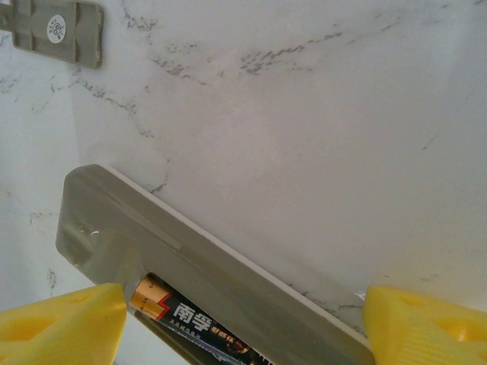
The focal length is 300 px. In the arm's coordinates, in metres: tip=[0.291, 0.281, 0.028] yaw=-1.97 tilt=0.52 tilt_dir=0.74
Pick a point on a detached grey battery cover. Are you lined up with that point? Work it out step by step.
Detached grey battery cover: at (62, 30)
Where the gripper would land: (245, 300)
Offset right in the picture ≈ -0.091 m
Offset up in the picture ≈ 0.092 m
Picture right, in the arm's axes = (cos(yaw), sin(yaw)) = (cos(-1.97), sin(-1.97)) = (-0.389, -0.921)
Picture up, in the arm's axes = (-sin(yaw), cos(yaw)) = (0.921, -0.389)
Move = offset right × picture right + offset up × picture up = -0.091 × (-0.389, -0.921) + 0.092 × (0.921, -0.389) = (0.120, 0.048) m
Goal = tip + move = (0.291, 0.281) + (0.120, 0.048) = (0.411, 0.329) m
Distance to move = √(0.120² + 0.048²) = 0.129 m
Lined up (within 0.02 m)? 0.129 ≥ 0.02, so no
